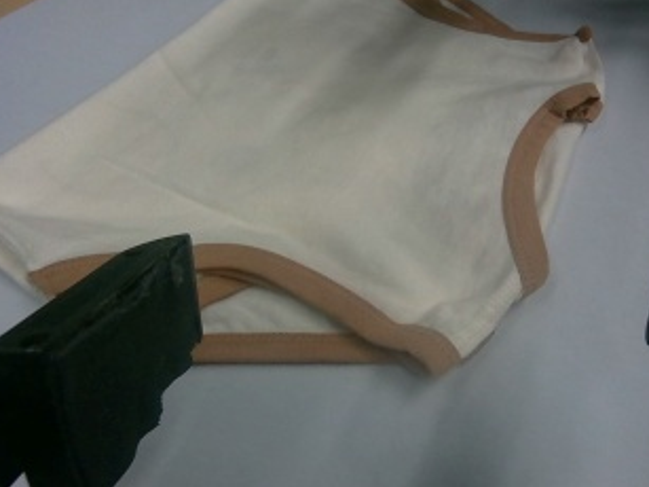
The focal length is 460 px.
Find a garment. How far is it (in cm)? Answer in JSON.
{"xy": [303, 161], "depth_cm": 20.7}
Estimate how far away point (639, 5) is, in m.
0.295
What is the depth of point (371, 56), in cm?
25.7
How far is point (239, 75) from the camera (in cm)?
24.7
